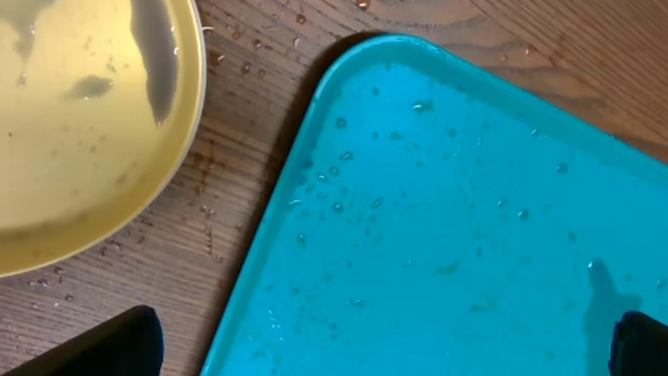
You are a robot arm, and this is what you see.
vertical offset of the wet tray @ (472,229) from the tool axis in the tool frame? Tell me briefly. Shift 100 mm down.
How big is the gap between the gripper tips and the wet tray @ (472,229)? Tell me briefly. approx 219 mm
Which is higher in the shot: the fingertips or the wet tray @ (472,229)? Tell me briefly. In the shot, the wet tray @ (472,229) appears higher than the fingertips.
